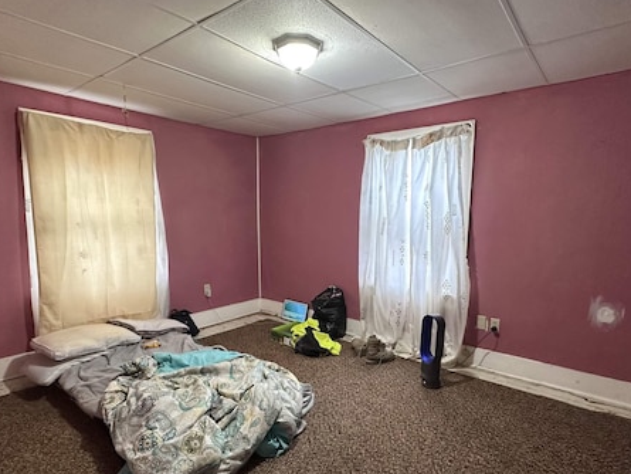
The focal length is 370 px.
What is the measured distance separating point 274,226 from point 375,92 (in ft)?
6.88

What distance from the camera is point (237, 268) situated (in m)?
4.39

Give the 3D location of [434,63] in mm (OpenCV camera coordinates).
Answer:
(722, -1038, 2291)

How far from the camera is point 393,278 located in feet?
11.1

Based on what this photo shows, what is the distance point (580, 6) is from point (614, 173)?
4.09ft

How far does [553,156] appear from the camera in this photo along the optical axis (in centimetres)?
263

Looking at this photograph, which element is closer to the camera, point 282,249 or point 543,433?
point 543,433

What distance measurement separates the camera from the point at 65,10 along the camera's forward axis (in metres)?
1.75

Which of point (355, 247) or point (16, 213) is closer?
point (16, 213)

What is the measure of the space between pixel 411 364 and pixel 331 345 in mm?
737

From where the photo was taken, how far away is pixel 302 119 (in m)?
3.70

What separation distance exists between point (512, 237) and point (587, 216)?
49cm

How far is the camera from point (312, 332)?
3.39 metres

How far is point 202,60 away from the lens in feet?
7.51

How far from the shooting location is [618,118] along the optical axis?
7.82 ft

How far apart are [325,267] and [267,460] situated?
235 centimetres

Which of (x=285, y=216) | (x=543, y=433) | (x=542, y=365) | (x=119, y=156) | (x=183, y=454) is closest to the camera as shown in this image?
(x=183, y=454)

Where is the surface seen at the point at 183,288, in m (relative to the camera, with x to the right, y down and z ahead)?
(-1.39, 0.56, 3.85)

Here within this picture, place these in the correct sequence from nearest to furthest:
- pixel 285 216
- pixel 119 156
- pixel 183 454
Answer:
pixel 183 454
pixel 119 156
pixel 285 216

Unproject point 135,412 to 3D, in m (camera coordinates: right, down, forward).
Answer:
(-0.89, 0.87, 1.75)

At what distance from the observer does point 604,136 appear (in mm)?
2436

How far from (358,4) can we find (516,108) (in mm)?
1709
